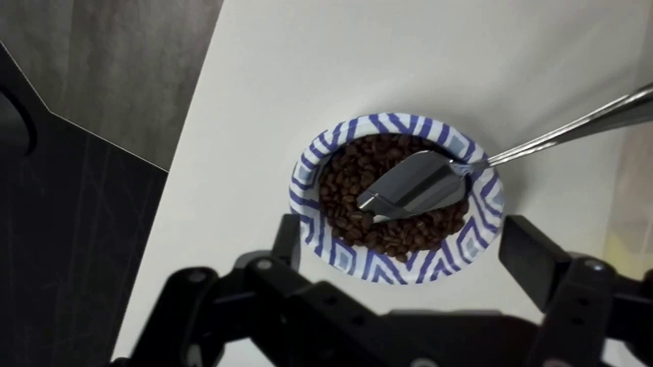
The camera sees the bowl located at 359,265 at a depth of 12.0 inches.
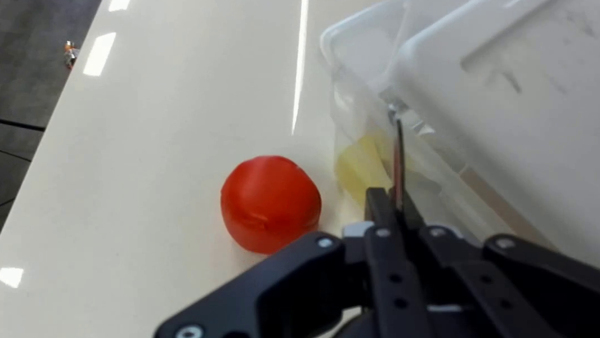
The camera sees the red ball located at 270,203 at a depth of 8.7 inches.
